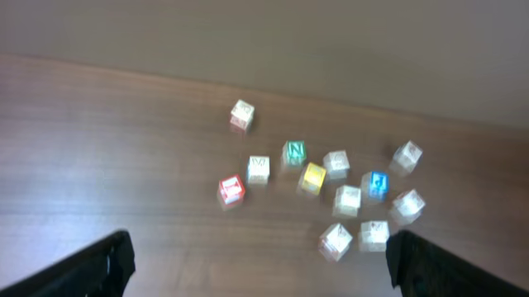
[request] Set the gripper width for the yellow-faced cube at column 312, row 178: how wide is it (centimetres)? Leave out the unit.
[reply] 3.2
